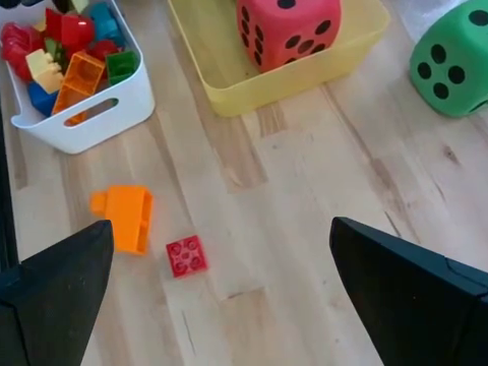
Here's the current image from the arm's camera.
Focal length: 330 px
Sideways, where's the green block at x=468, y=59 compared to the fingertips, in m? right: 0.214 metres
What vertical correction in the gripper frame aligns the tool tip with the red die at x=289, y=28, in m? up: 0.080 metres
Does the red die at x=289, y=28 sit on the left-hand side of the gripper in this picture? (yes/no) no
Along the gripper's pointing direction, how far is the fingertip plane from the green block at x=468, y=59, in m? 0.197 metres
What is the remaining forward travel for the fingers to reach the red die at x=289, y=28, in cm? 23.9 centimetres
